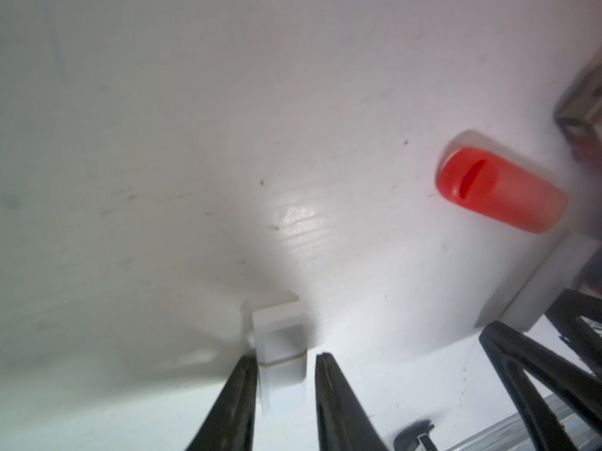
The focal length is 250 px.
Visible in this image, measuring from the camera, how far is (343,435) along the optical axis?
2.37 inches

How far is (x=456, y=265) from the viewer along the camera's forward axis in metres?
0.097

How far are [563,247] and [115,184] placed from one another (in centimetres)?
16.5

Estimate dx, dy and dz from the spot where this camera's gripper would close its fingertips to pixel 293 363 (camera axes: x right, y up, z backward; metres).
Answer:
(0.002, 0.005, 0.009)

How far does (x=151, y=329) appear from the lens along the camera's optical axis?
0.069 metres

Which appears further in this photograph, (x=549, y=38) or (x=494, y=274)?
(x=494, y=274)

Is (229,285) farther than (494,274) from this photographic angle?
No

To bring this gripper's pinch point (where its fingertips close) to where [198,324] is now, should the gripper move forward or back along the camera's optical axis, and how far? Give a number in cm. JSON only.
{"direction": "back", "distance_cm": 2.2}

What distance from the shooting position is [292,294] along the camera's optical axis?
8.0 cm

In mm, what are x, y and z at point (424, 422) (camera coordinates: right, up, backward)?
(83, -125, -176)

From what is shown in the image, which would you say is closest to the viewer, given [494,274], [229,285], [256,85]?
[256,85]

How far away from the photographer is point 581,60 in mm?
69

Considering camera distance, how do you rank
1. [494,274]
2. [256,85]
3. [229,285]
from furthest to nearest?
[494,274]
[229,285]
[256,85]

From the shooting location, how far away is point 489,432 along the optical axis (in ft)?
0.791

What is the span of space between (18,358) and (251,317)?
5.8 centimetres

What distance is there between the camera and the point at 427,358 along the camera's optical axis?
0.432 ft

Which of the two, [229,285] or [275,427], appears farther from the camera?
[275,427]

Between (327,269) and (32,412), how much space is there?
3.71 inches

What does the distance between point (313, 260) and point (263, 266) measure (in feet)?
0.049

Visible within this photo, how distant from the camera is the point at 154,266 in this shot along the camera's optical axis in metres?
0.060

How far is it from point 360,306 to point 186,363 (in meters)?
0.061

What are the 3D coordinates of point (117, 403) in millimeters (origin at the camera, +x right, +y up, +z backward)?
(-59, -54, -79)

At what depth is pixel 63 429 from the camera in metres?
0.076

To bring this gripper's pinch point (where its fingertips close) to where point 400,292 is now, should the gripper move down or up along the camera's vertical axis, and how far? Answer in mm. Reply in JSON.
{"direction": "up", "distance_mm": 26}

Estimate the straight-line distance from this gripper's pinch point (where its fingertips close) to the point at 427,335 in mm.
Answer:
67

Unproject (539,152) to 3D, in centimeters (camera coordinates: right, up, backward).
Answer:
(7.3, 2.1, -8.1)

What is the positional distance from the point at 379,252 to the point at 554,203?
0.197 feet
